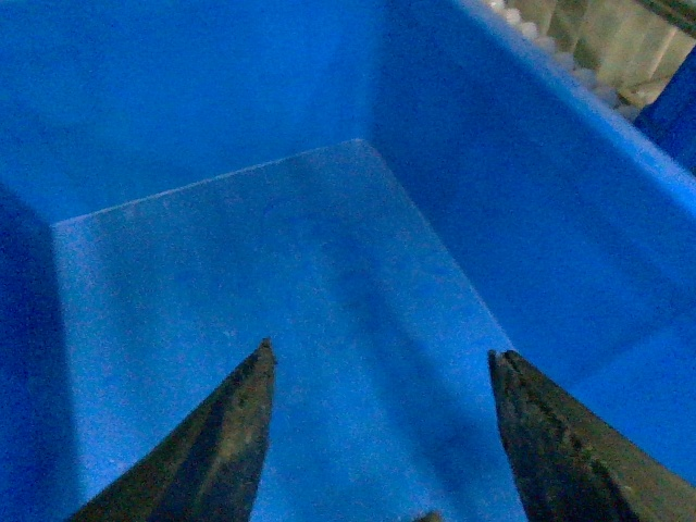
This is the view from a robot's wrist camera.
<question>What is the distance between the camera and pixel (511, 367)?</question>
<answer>Depth: 8.9 cm.</answer>
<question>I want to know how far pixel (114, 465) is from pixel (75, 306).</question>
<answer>About 11.6 cm, straight-line.</answer>
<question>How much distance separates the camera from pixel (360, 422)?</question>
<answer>Close to 26.4 cm.</answer>
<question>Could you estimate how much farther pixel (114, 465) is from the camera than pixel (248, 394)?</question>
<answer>16.1 cm, approximately.</answer>
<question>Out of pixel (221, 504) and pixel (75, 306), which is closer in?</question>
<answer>Pretty sure it's pixel (221, 504).</answer>
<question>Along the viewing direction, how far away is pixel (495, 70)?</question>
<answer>Close to 23.0 cm.</answer>
